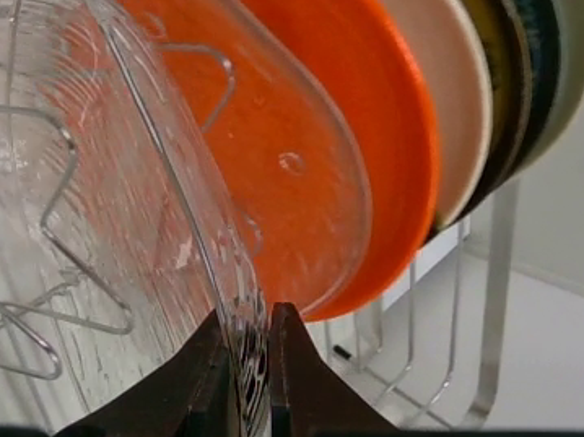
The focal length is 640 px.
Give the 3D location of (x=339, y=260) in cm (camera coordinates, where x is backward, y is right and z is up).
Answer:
(-20.3, 1.5, -1.4)

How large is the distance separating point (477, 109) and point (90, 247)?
0.451 ft

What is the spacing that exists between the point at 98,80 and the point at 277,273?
0.085 m

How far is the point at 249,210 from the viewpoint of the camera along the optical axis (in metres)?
0.212

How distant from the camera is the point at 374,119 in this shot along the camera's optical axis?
0.199 m

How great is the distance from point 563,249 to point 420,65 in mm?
444

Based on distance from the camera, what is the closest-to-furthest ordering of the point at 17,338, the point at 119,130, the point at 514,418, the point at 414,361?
the point at 119,130 → the point at 17,338 → the point at 514,418 → the point at 414,361

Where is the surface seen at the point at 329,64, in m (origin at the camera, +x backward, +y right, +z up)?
(-0.198, 0.011, 0.047)

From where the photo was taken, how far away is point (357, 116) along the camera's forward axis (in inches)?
7.90

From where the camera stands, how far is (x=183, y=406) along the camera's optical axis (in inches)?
3.27

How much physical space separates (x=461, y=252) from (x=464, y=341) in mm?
111

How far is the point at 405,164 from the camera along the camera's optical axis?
200 mm

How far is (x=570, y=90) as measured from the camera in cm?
26.6

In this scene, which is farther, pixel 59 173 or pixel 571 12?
pixel 571 12

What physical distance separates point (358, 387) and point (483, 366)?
0.356 feet

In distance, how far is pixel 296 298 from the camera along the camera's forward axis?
21.6cm

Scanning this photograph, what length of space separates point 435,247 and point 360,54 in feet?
1.468

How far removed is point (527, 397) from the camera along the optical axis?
52.2 centimetres

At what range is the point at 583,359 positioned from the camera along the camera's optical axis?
0.547 m

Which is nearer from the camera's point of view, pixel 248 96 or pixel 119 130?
pixel 119 130

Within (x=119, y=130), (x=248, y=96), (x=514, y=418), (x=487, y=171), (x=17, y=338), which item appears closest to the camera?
(x=119, y=130)

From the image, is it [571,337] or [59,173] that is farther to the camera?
[571,337]

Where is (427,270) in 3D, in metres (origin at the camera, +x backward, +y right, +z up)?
(-0.618, 0.130, -0.050)
